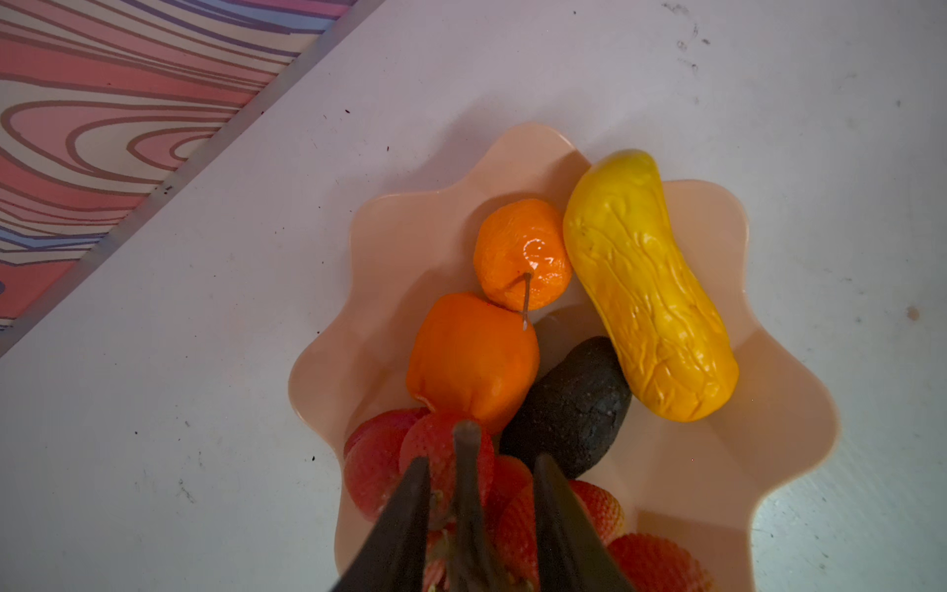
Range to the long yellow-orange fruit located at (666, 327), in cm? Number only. 14.2
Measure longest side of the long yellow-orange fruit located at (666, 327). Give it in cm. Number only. 11.5
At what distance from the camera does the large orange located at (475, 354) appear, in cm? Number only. 16.5
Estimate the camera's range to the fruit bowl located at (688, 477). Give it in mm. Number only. 174
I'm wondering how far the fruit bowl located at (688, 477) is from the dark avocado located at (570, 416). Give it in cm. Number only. 6.9
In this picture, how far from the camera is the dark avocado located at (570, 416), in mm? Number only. 173
